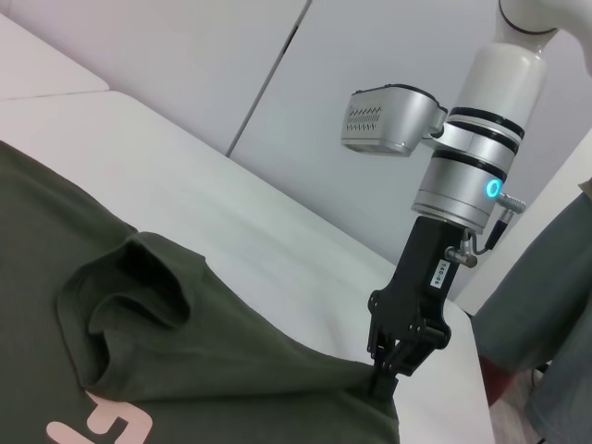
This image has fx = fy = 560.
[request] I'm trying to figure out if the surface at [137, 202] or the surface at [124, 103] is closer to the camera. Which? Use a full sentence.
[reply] Between the surface at [124, 103] and the surface at [137, 202], the nearer to the camera turns out to be the surface at [137, 202].
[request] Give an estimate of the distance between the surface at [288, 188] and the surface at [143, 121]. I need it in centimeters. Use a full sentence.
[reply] From the surface at [288, 188] to the surface at [143, 121] it is 21.6 centimeters.
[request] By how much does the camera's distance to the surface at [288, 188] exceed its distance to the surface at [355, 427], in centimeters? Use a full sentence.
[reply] How much farther the surface at [288, 188] is than the surface at [355, 427] from the camera: 39.3 centimeters.
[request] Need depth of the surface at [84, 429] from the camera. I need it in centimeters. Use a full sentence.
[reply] By my estimate, the surface at [84, 429] is 29.7 centimeters from the camera.
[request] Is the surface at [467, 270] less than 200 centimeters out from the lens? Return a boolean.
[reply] True
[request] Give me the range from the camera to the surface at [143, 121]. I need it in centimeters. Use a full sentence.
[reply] Along the camera's viewing axis, the surface at [143, 121] is 74.7 centimeters out.
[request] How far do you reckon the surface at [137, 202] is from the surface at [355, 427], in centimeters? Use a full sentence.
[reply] The surface at [137, 202] and the surface at [355, 427] sit about 29.3 centimeters from each other.
